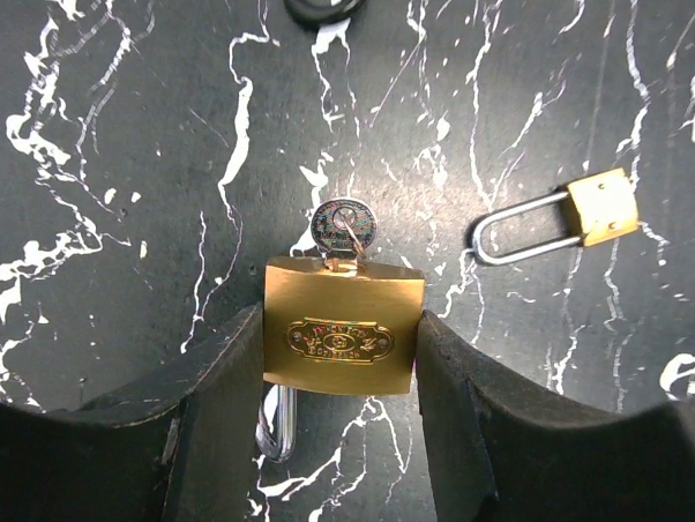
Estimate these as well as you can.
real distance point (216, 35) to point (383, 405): 0.19 m.
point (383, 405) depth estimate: 0.21 m.
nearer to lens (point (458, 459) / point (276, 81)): Point (458, 459).
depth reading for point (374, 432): 0.21 m.
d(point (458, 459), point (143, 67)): 0.21 m.
